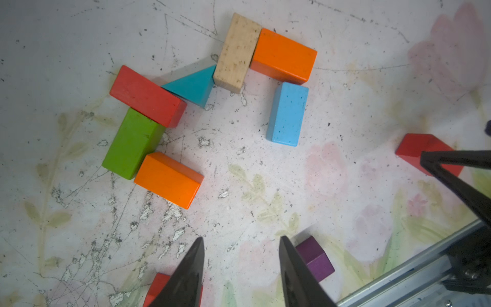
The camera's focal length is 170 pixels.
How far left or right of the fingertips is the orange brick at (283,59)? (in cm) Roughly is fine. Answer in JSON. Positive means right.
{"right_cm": 4}

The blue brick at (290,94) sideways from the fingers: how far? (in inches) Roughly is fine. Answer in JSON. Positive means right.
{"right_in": 2}

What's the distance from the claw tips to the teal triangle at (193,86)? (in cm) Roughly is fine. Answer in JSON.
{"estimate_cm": 14}

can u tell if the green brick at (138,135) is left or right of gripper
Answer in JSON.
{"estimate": "left"}

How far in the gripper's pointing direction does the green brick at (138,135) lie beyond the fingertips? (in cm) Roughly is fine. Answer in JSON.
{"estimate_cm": 9}

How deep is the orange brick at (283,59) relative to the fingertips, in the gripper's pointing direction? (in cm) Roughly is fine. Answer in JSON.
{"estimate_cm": 13}

